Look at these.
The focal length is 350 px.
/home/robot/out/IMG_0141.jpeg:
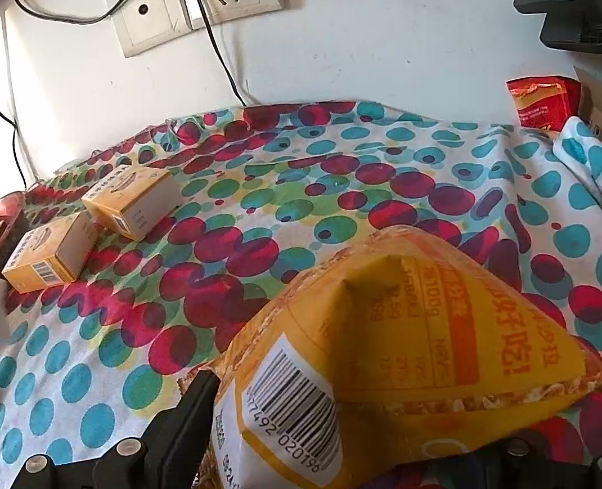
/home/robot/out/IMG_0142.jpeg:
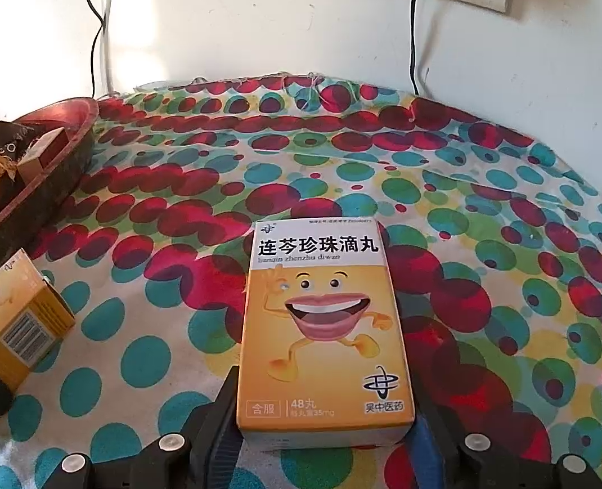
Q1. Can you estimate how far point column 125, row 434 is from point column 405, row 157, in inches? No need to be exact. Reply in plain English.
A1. Point column 125, row 434 lies at a distance from point column 405, row 157 of about 9in.

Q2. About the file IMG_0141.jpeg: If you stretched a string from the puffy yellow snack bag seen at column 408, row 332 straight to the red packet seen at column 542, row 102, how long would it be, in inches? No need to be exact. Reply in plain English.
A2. The real-world distance between the puffy yellow snack bag seen at column 408, row 332 and the red packet seen at column 542, row 102 is approximately 12in.

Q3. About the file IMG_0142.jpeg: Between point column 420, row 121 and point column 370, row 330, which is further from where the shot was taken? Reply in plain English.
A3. Comparing point column 420, row 121 and point column 370, row 330, the more distant object is point column 420, row 121.

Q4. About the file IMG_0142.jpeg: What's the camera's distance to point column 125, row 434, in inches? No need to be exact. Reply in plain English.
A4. The distance between the lens and point column 125, row 434 is 4in.

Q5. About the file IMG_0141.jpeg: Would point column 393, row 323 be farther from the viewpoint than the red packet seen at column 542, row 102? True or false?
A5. false

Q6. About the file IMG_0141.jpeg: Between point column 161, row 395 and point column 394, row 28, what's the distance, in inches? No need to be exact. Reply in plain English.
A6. The Euclidean distance from point column 161, row 395 to point column 394, row 28 measures 12in.

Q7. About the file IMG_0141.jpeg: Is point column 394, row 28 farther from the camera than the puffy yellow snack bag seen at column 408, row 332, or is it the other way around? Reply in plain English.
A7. As for point column 394, row 28 and the puffy yellow snack bag seen at column 408, row 332, the farther away is point column 394, row 28.

